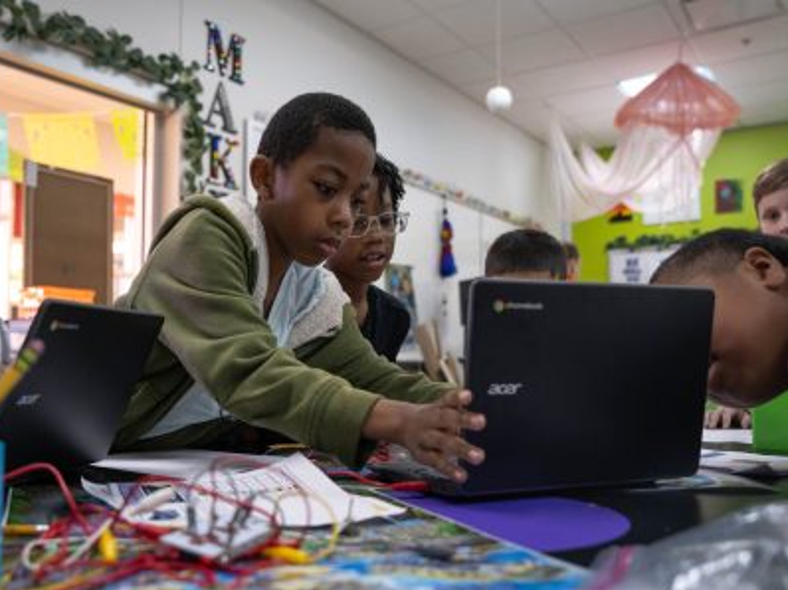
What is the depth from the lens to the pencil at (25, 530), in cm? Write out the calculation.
Edges: (2, 529), (48, 529)
Actual size parallel to the image plane ≈ 3.3 cm
Size in pixels = 48 − 2 = 46 px
Focal length ≈ 730 px
Depth = focal length × actual size / size in pixels = 730 × 3.3 / 46 = 52.4 cm
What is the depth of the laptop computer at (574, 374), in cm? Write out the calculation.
Edges: (464, 383), (707, 383)
Actual size parallel to the image plane ≈ 23.9 cm
Size in pixels = 707 − 464 = 243 px
Depth = focal length × actual size / size in pixels = 730 × 23.9 / 243 = 71.8 cm
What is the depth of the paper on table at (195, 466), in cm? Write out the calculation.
Edges: (92, 464), (271, 464)
Actual size parallel to the image plane ≈ 21.2 cm
Size in pixels = 271 − 92 = 179 px
Depth = focal length × actual size / size in pixels = 730 × 21.2 / 179 = 86.5 cm
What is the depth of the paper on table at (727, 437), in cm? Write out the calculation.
Edges: (702, 435), (752, 437)
Actual size parallel to the image plane ≈ 9.4 cm
Size in pixels = √((752 − 702)² + (437 − 435)²) = 50 px
Depth = focal length × actual size / size in pixels = 730 × 9.4 / 50 = 137.2 cm
